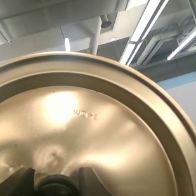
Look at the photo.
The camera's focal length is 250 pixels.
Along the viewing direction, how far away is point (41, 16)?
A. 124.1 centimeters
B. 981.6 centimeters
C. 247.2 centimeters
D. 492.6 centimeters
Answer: C. 247.2 centimeters
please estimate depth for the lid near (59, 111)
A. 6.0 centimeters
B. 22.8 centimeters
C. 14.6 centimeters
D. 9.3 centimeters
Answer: C. 14.6 centimeters
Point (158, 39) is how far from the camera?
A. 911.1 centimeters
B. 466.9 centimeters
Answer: B. 466.9 centimeters
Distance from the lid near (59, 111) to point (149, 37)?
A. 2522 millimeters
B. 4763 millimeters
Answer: B. 4763 millimeters
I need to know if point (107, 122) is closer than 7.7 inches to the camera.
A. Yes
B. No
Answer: A. Yes
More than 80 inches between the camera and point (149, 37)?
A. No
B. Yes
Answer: B. Yes
